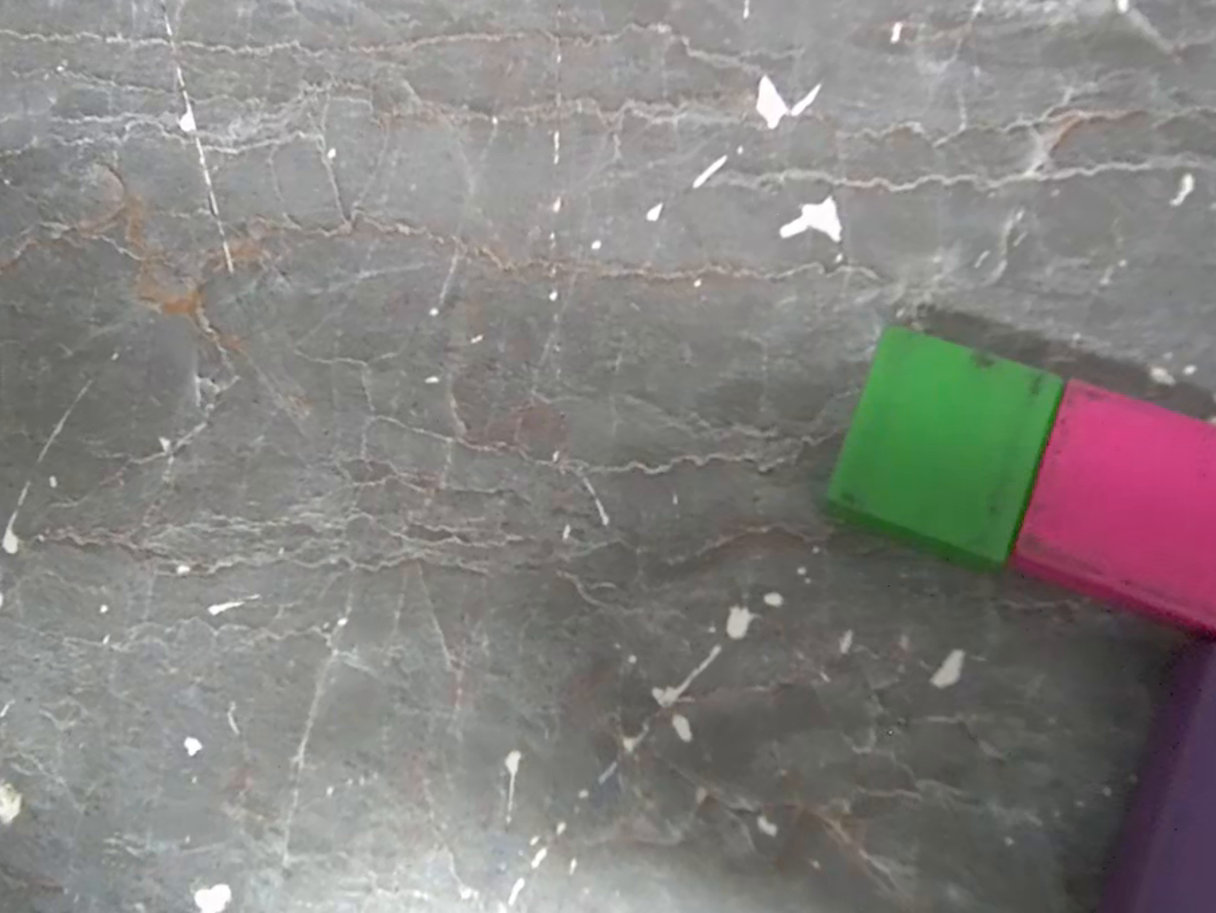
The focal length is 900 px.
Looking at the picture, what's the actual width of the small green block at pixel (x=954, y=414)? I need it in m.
0.029 meters
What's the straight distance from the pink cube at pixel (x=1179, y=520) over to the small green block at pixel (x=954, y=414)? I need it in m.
0.036 meters
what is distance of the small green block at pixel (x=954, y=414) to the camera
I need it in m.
0.147 meters
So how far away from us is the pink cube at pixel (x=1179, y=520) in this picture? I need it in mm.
139 millimeters
